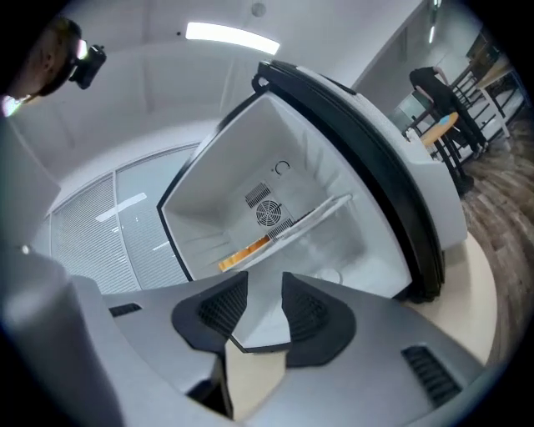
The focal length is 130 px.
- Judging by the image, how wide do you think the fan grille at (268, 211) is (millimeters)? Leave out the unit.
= 78
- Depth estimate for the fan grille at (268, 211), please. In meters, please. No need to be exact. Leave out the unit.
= 0.40
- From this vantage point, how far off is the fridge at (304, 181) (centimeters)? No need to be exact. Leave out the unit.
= 37
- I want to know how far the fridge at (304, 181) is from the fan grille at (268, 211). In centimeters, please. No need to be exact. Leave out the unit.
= 15
